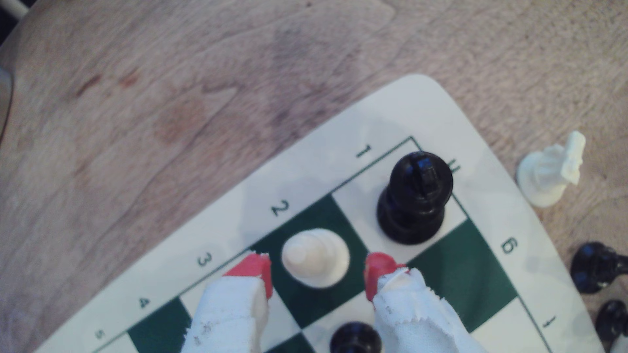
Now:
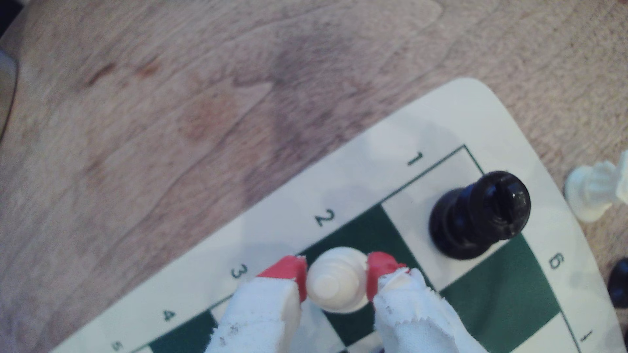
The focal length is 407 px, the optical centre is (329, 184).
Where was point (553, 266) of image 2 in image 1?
[506, 250]
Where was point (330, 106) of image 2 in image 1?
[286, 106]
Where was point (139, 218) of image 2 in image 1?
[120, 214]
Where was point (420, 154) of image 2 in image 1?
[368, 146]
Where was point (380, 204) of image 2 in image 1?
[330, 194]
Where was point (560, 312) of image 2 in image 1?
[517, 297]
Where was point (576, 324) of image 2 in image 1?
[536, 309]
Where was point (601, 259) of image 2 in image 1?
[561, 243]
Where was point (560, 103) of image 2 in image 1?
[512, 93]
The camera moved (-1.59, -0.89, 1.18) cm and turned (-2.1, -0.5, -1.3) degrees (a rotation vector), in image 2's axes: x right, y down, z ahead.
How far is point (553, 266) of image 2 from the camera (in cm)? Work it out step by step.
Match in image 1: (506, 250)
Lens distortion: too large to triangulate
Depth by eye ≈ 12.7 cm
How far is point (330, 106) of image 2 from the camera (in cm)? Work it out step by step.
Match in image 1: (286, 106)
Lens distortion: small
With the camera's turn undone = (286, 106) rotated by (2.1, 0.5, 1.3) degrees = (291, 90)
Disparity in x = 291 − 330 = -39 px
Pixels from centre = 291 − 329 = -38 px
Depth = (focal length × move right − pixels from centre × move ahead) ÷ disparity = (407 × (-1.59) − (-38) × 1.18) ÷ (-39) = (-647.13 − (-44.84)) ÷ (-39) = -602.29 ÷ (-39) = 15.4 cm
